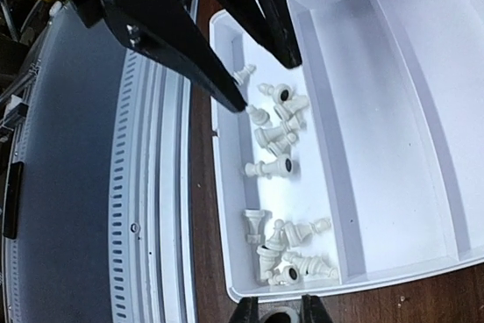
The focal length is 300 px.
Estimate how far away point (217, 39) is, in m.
0.282
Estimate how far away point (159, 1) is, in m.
0.094
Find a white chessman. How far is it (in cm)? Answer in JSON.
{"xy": [311, 265], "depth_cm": 21.5}
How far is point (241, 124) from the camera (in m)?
0.280
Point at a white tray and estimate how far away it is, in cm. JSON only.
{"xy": [423, 149], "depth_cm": 21.4}
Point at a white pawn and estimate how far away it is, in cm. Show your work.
Location: (296, 233)
Opposite edges: (286, 237), (323, 218)
Span in pixels = √((323 - 286)² + (237 - 218)²) = 42 px
Real span ≈ 3.2 cm
Depth = focal length × real span / span in pixels = 300 × 3.2 / 42 = 22.9 cm
